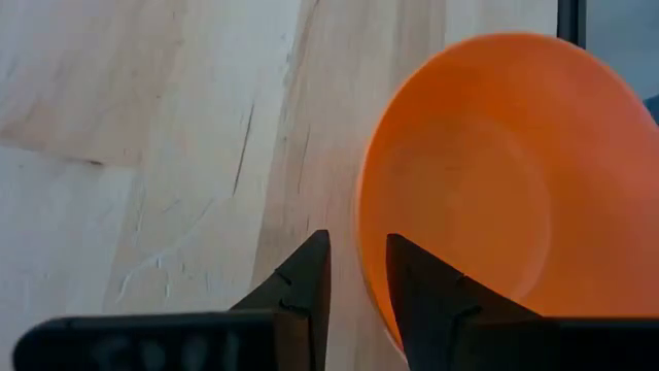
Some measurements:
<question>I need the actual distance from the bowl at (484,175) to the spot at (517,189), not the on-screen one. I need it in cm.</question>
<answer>1.6 cm.</answer>
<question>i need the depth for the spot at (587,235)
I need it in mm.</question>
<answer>130 mm.</answer>
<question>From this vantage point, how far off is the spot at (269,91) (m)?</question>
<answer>0.135 m.</answer>
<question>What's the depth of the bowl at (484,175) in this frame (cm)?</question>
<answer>14.0 cm.</answer>
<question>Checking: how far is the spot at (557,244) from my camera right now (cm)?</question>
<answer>13.7 cm.</answer>
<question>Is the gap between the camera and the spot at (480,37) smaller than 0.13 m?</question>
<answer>Yes.</answer>
